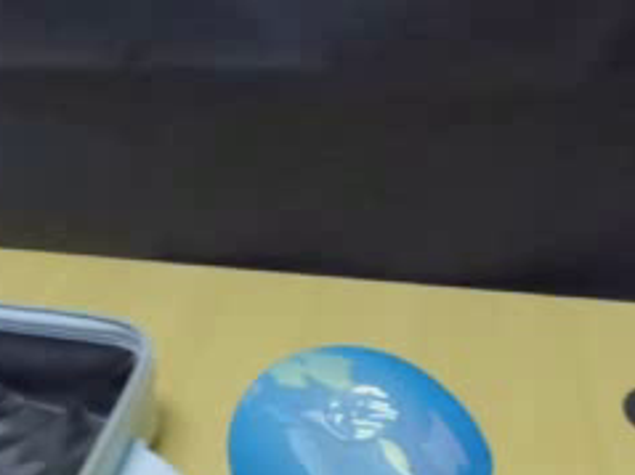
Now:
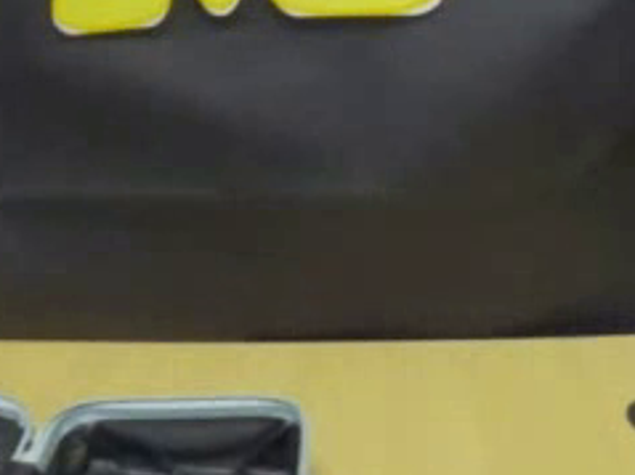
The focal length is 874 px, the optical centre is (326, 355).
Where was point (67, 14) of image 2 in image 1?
out of view
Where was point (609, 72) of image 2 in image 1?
out of view
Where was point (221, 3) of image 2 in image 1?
out of view
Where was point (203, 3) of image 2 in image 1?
out of view
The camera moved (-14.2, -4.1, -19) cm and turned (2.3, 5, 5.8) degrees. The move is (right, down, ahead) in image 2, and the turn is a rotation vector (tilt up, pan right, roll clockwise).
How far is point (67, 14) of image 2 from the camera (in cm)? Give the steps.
In image 1: out of view, so can't triangulate
Estimated depth ≈ 78.0 cm
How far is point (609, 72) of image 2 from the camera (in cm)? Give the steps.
In image 1: out of view, so can't triangulate
Estimated depth ≈ 78.5 cm
